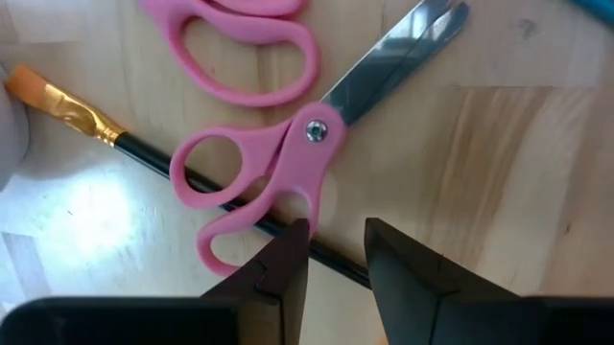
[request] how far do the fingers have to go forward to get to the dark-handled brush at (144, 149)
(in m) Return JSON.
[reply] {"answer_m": 0.024}
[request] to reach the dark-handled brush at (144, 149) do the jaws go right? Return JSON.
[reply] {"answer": false}
